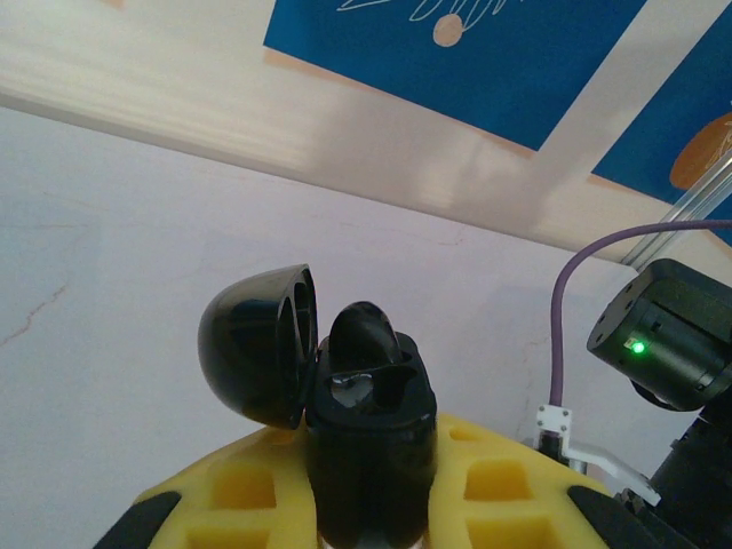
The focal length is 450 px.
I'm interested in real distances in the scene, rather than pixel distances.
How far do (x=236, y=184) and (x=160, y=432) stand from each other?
0.30 m

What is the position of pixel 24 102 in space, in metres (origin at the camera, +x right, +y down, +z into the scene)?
(-0.336, -0.168, 0.437)

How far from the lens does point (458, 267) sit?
0.56 m

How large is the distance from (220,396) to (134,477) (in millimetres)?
216

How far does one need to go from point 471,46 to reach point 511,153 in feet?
0.58

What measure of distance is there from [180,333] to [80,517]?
0.414 ft

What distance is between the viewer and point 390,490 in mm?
63

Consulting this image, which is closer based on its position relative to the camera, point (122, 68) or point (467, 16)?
point (122, 68)

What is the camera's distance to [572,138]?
26.12 inches

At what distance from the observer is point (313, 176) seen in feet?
1.92

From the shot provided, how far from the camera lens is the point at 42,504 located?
211 mm

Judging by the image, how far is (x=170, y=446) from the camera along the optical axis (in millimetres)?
255

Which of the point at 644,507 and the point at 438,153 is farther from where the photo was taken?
the point at 438,153

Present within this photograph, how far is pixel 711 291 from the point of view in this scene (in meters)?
0.24

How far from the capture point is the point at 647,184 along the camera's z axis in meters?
0.78

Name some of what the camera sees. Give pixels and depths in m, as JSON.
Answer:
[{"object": "case", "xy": [373, 412], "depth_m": 0.067}]

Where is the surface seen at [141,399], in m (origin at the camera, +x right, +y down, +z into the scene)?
(-0.136, 0.076, 0.268)

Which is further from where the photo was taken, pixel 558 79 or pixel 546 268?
pixel 546 268
